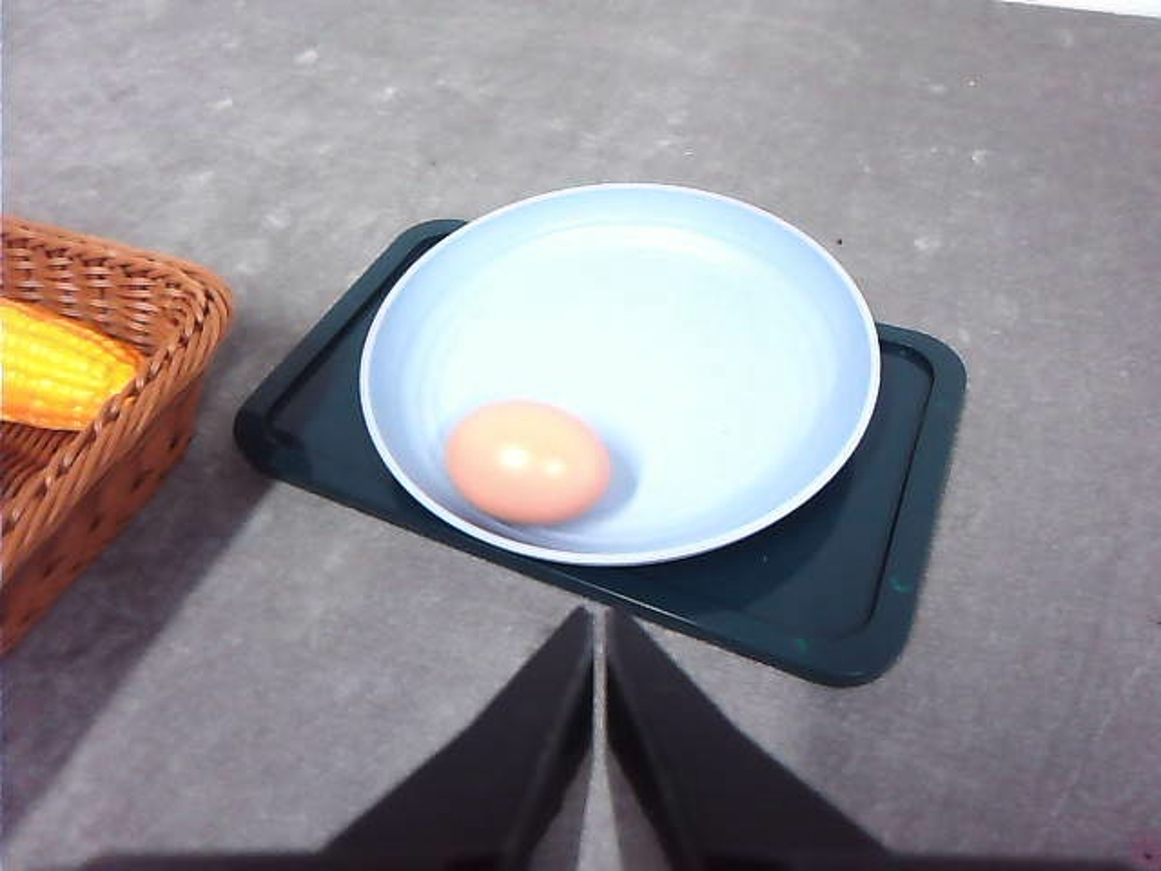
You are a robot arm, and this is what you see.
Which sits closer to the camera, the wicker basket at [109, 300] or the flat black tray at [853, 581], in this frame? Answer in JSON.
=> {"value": "flat black tray"}
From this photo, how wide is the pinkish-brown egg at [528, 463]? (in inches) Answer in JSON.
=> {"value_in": 2.2}
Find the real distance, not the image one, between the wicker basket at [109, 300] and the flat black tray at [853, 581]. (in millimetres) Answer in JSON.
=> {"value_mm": 301}
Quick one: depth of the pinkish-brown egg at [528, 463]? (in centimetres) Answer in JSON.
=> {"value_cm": 27.1}
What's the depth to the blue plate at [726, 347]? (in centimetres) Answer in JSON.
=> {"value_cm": 34.6}
